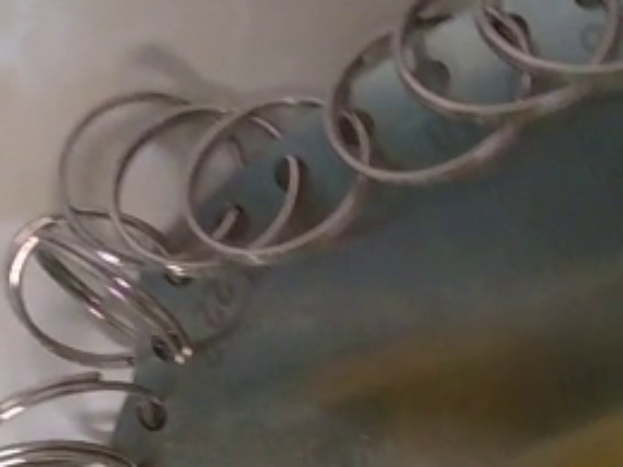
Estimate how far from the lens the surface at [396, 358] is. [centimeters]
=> 11 cm.
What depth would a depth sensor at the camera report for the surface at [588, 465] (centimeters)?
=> 10 cm.
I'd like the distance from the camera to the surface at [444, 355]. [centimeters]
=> 11 cm.
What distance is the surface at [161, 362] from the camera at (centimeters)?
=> 12 cm.
